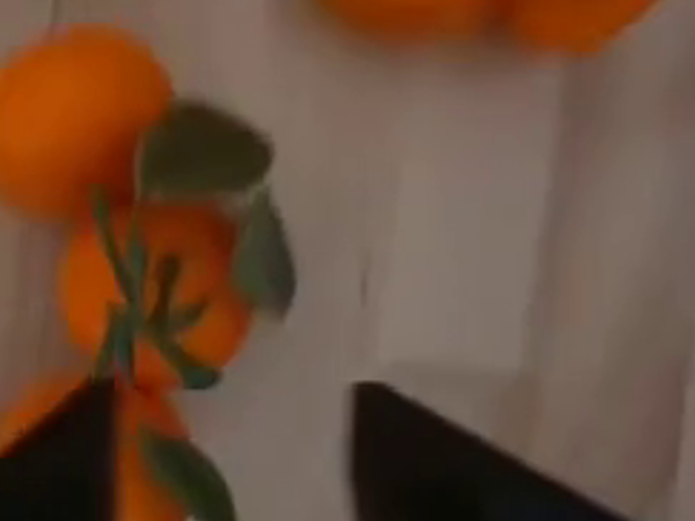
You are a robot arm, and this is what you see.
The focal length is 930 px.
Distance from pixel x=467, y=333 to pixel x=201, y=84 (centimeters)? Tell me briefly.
It's about 9.4 centimetres.
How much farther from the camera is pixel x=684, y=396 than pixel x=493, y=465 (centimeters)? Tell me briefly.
I'd say 18.7 centimetres.
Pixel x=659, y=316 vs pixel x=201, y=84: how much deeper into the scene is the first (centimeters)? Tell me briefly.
Estimated 4.8 centimetres.
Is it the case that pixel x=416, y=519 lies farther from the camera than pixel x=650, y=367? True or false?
False.
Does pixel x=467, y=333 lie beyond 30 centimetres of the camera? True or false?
False.
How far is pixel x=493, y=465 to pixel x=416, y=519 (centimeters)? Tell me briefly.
Around 0.9 centimetres, point to point.
